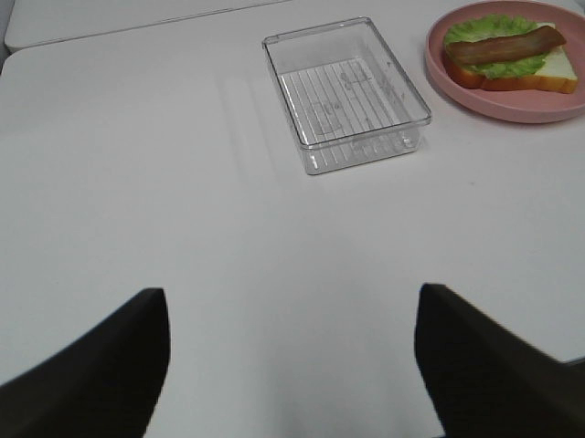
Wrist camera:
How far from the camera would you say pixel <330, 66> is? 0.573 m
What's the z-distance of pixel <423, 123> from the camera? 0.435 m
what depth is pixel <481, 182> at 0.446 m
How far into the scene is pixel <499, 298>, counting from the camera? 0.370 m
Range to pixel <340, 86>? 0.548 m
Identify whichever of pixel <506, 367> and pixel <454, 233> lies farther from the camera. pixel <454, 233>
